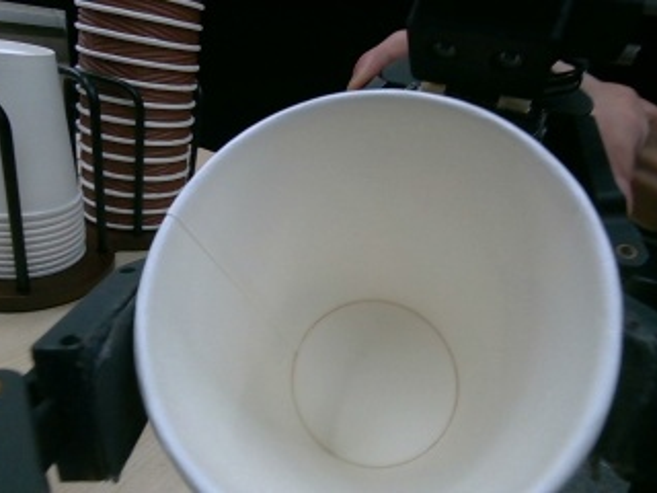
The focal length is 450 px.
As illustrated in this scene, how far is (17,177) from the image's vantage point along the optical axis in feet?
0.787

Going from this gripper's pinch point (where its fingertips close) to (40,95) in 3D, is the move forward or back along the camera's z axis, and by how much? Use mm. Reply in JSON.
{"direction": "forward", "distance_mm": 124}

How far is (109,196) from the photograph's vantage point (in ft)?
1.079

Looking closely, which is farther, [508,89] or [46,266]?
[46,266]

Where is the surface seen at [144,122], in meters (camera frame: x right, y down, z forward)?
(-0.132, -0.089, 0.311)

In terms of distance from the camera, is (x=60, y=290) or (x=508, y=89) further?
(x=60, y=290)

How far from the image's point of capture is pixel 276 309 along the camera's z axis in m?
0.098

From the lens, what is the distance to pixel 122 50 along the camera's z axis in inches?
11.32

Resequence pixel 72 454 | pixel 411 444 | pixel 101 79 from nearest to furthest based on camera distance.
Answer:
1. pixel 72 454
2. pixel 411 444
3. pixel 101 79

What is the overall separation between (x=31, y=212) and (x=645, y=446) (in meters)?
0.292

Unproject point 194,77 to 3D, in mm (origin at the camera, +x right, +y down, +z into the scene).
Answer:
(-101, -127, 327)

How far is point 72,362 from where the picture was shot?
60mm

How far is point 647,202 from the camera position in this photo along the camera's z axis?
265mm

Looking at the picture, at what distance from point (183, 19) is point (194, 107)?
0.218 ft

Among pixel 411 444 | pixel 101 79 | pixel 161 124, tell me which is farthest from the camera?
pixel 161 124

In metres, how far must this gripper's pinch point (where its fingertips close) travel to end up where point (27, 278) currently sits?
0.233

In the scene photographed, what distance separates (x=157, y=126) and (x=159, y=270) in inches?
11.04

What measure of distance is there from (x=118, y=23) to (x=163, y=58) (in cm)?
3.4

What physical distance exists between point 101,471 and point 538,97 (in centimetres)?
15.9

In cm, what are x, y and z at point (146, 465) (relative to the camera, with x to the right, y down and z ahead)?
(-7.9, 9.6, 18.9)

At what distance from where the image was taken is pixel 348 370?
115 mm

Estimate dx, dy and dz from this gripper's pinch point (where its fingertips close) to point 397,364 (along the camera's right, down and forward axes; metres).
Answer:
(0.013, 0.023, -0.001)

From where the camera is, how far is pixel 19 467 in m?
0.045

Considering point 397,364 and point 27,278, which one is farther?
point 27,278

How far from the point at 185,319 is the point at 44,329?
0.737ft

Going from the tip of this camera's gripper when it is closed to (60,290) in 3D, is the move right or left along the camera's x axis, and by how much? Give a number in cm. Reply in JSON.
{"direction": "left", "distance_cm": 17.1}

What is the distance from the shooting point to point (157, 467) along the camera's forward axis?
18.9 cm
